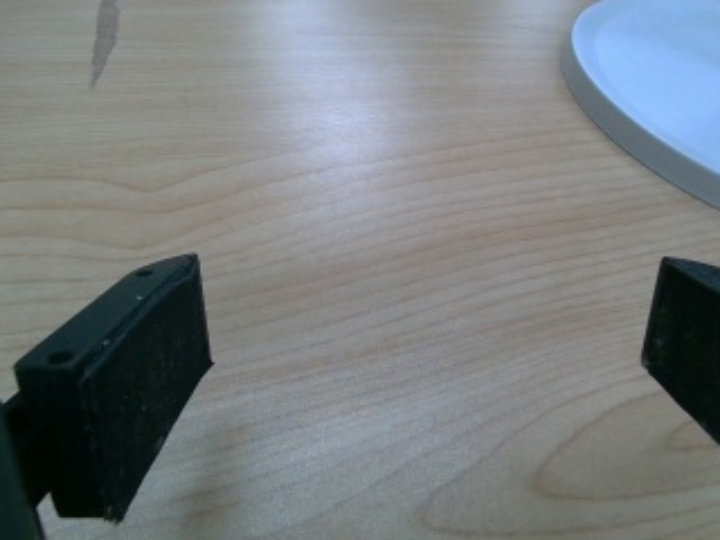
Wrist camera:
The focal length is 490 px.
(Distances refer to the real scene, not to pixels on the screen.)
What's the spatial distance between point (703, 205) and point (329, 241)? Around 14 centimeters
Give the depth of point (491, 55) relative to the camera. Around 24 centimeters
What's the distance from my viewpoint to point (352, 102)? Around 20 centimeters
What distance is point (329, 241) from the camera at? Around 15 centimeters
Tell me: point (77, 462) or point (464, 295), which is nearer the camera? Point (77, 462)
